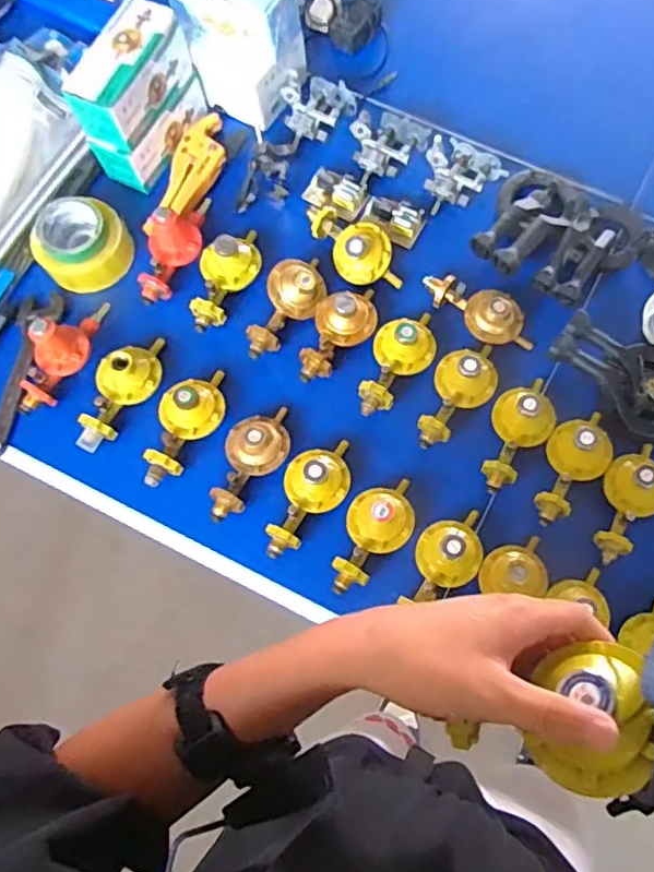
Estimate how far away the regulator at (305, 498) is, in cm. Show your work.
Edges: (347, 441), (268, 556)
Actual span: about 17.9 cm
Span in the image = sqrt((347 - 268)^2 + (556 - 441)^2) = 140 px
Focal length: about 640 px
Depth = focal length * actual span / span in the image = 640 * 17.9 / 140 = 81.8 cm
